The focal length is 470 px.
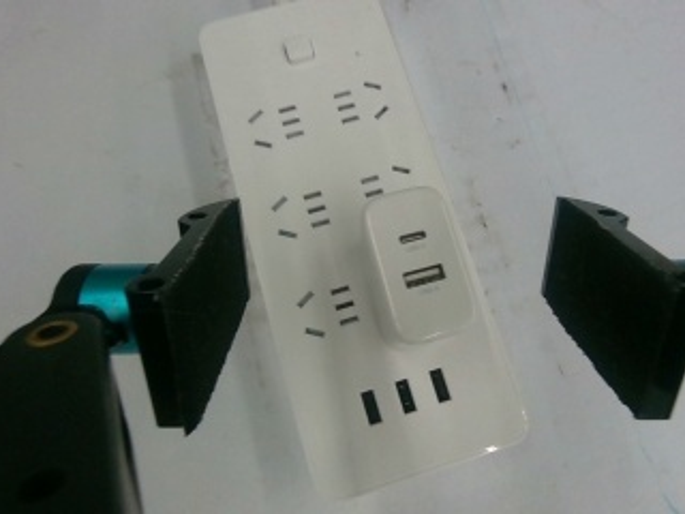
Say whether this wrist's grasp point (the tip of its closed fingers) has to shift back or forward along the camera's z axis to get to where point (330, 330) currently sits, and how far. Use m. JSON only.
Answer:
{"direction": "forward", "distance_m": 0.069}

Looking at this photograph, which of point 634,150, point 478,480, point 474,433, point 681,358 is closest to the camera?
point 681,358

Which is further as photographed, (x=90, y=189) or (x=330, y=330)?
(x=90, y=189)

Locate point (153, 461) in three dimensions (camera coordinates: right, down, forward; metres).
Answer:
(-0.080, 0.087, 0.199)

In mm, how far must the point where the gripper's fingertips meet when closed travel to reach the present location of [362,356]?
72

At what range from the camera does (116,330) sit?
8.3 cm

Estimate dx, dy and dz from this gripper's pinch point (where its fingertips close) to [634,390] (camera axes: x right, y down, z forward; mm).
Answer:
(42, 17, -27)

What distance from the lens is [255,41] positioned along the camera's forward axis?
213mm

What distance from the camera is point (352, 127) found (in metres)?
0.201

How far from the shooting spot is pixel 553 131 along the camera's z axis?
0.230 m

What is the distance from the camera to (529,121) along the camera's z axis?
0.761 ft

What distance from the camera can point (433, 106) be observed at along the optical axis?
23.5 cm

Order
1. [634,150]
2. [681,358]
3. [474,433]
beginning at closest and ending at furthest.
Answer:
[681,358]
[474,433]
[634,150]

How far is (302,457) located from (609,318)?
0.146 metres

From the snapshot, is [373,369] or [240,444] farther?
[240,444]

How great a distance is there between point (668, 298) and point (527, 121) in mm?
178

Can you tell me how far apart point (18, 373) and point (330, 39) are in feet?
0.627

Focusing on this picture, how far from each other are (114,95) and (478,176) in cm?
19.0

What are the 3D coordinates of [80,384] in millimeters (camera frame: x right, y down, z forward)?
(-35, 17, 63)

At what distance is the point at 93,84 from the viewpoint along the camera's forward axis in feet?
0.800

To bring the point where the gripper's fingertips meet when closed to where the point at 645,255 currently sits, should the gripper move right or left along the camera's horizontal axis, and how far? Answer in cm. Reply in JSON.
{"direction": "right", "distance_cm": 4.3}

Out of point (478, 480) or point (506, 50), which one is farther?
point (506, 50)

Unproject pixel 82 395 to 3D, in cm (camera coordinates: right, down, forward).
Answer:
(-3.4, 1.8, 6.1)

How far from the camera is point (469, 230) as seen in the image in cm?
21.9

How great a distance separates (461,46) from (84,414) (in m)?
0.246

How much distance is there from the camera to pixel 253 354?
0.684ft

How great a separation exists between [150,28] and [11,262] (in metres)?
0.138
